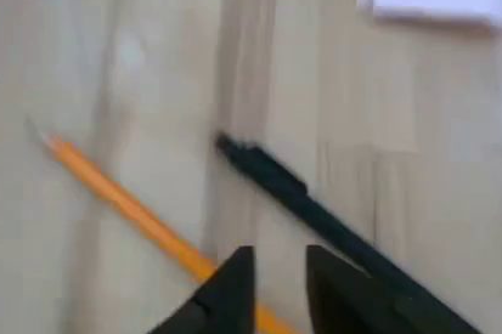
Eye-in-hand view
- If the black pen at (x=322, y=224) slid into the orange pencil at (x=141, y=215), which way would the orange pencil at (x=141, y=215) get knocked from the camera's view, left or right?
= left
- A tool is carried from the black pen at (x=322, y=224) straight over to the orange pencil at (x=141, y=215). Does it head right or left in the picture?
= left
